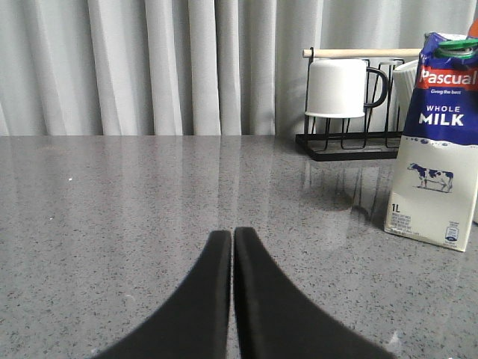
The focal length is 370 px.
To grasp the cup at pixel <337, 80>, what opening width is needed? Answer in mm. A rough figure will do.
89 millimetres
